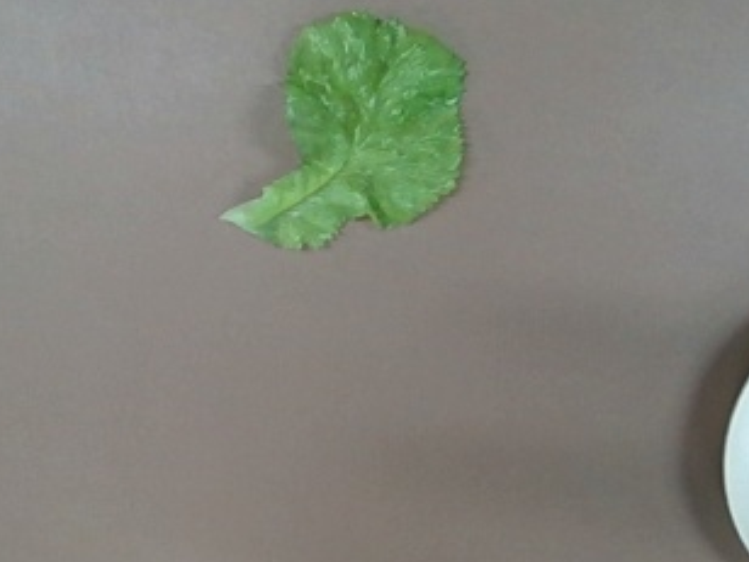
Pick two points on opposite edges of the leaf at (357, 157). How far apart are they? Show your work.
True size ≈ 14.3 cm
Endpoints: (320, 247), (411, 29)
Size in pixels = √((411 - 320)² + (247 - 29)²) = 236 px
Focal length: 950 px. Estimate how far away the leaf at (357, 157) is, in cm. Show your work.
Depth = focal length × true size / size in pixels = 950 × 14.3 / 236 = 57.6 cm
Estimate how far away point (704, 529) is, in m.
0.638
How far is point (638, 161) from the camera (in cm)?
58.8
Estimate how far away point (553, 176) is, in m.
0.591
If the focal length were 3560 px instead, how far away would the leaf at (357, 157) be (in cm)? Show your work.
Depth = focal length × true size / size in pixels = 3560 × 14.3 / 236 = 215.7 cm
